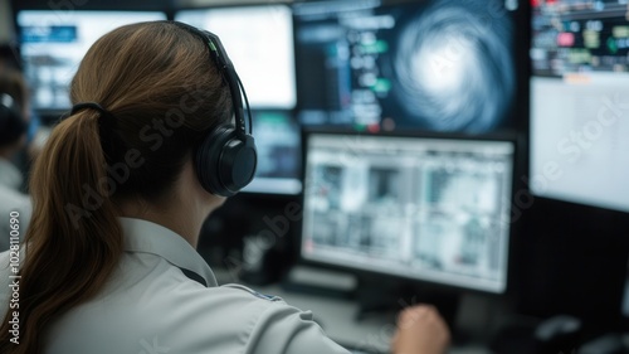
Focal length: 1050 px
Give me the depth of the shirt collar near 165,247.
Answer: ~4 ft.
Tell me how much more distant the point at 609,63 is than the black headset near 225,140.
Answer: ~1 ft.
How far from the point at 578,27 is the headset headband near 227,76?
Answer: ~2 ft.
